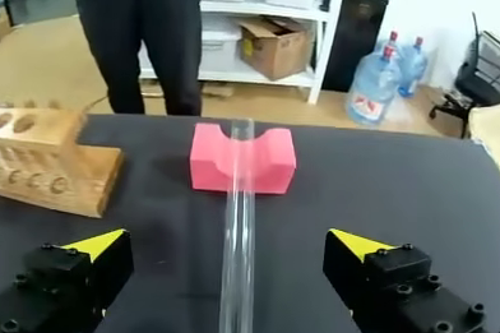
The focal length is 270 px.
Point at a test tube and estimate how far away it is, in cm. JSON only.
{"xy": [232, 244], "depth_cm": 18.9}
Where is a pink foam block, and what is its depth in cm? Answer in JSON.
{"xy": [212, 148], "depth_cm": 20.9}
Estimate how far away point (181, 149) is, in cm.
25.7
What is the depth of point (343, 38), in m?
1.454
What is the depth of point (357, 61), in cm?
155.9
